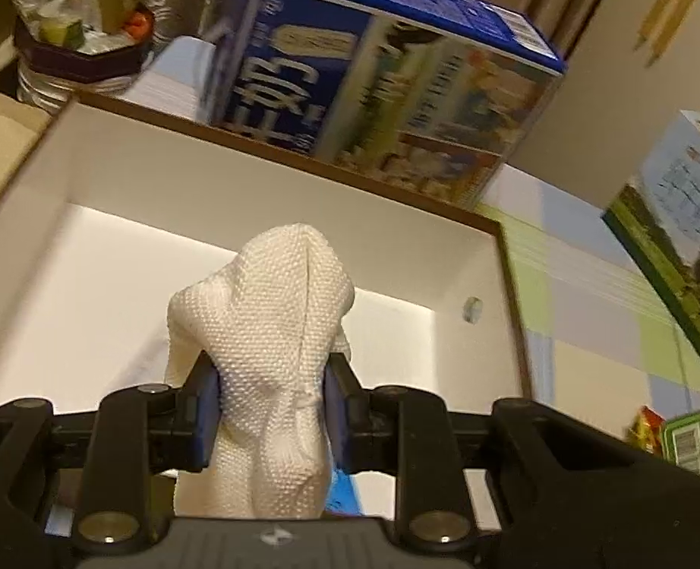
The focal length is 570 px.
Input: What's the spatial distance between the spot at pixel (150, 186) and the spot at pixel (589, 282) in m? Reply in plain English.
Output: Best guess: 0.513 m.
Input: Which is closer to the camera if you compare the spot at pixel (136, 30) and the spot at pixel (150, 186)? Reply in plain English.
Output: The spot at pixel (150, 186).
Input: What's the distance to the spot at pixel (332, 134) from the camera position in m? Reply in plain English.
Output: 0.451 m from the camera.
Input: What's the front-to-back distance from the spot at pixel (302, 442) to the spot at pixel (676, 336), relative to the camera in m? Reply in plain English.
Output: It's 0.526 m deeper.
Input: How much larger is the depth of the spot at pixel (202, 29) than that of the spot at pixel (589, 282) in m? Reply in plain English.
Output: The gap is 0.876 m.
